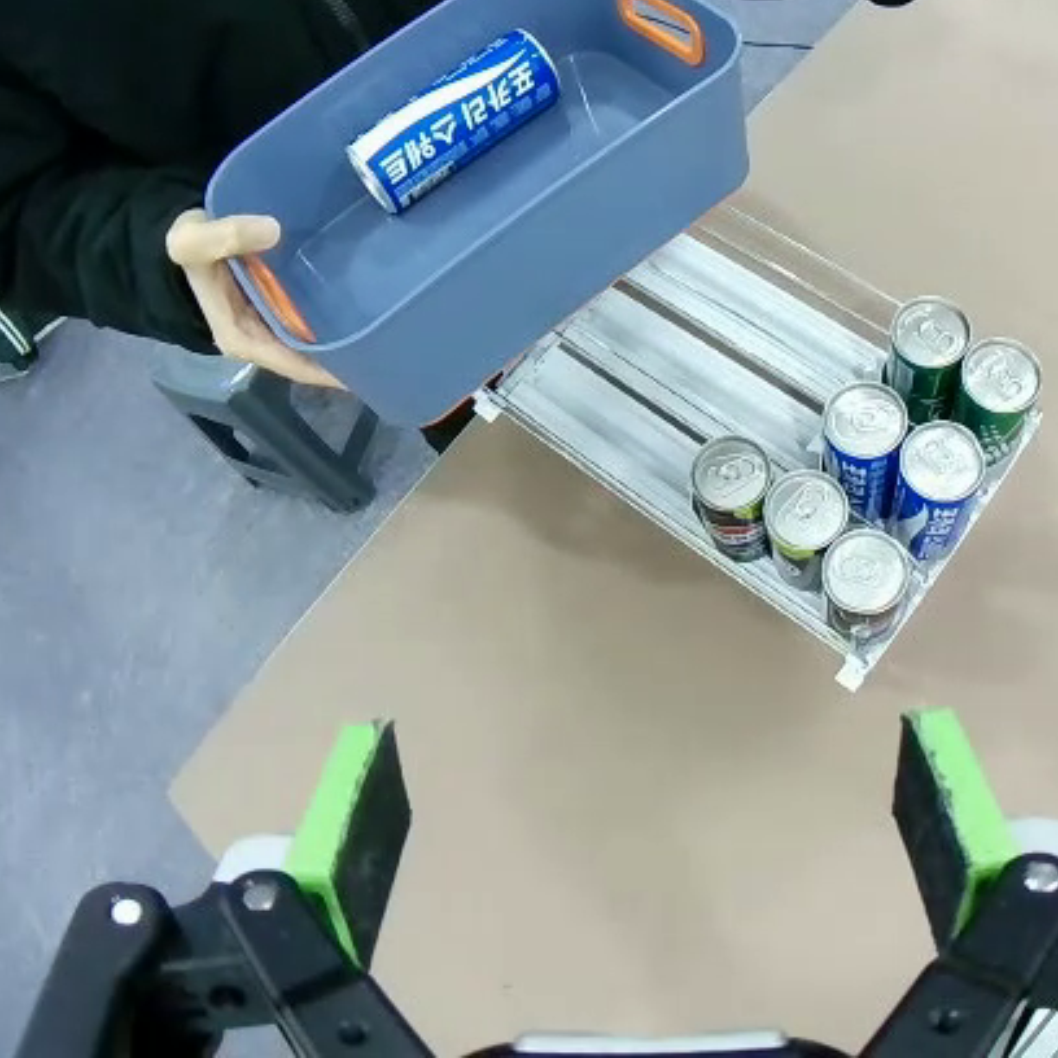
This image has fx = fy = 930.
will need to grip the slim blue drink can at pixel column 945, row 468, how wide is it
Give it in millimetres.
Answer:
From the image, the width of the slim blue drink can at pixel column 945, row 468 is estimated at 45mm.
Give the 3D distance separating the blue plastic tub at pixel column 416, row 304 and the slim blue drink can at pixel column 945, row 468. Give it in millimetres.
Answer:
The slim blue drink can at pixel column 945, row 468 lies at a distance from the blue plastic tub at pixel column 416, row 304 of about 315mm.
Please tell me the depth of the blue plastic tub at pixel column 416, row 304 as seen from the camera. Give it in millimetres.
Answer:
The scene depth at the blue plastic tub at pixel column 416, row 304 is 417mm.
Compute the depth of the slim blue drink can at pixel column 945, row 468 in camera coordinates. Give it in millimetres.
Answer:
The estimated depth of the slim blue drink can at pixel column 945, row 468 from the camera is 533mm.
